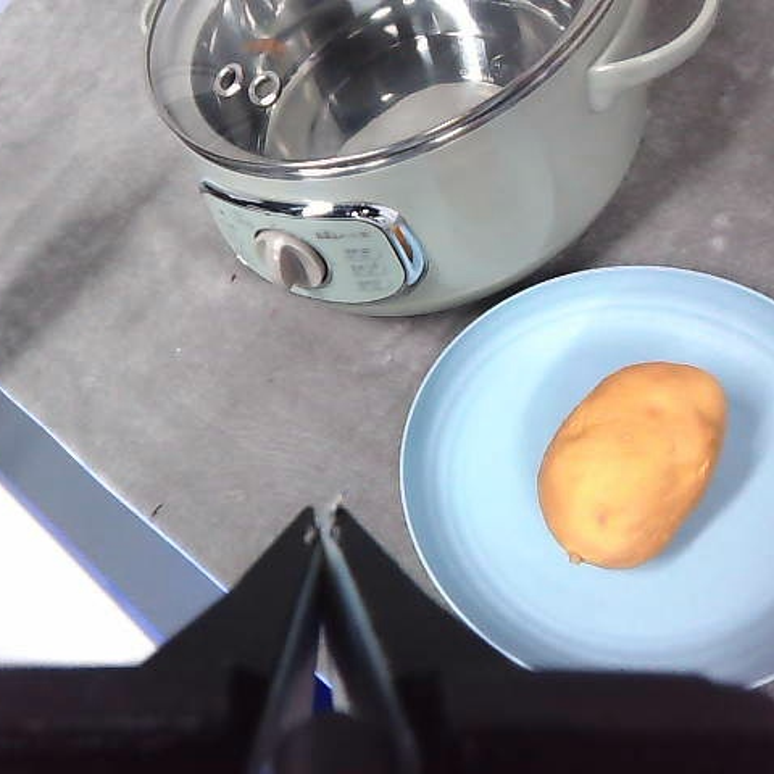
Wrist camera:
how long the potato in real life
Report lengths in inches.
About 3.6 inches.
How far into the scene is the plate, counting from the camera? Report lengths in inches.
About 11.9 inches.
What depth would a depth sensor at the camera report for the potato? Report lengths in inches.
About 11.2 inches.
